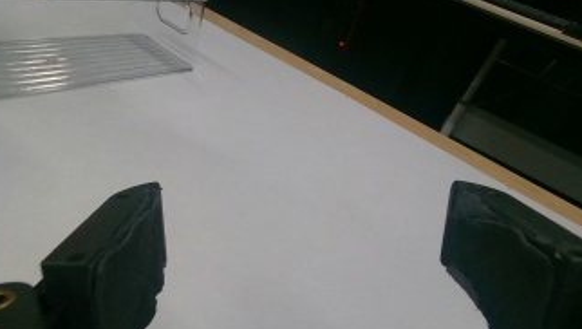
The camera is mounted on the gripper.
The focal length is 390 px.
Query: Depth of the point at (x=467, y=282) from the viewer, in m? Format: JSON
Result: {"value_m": 0.089}
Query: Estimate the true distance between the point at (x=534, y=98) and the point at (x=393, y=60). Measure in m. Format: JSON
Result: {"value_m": 0.558}
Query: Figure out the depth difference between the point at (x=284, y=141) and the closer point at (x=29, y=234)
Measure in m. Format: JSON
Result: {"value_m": 0.154}
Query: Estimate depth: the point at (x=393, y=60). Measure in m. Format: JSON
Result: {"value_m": 1.737}
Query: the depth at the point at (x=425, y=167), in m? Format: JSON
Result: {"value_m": 0.382}
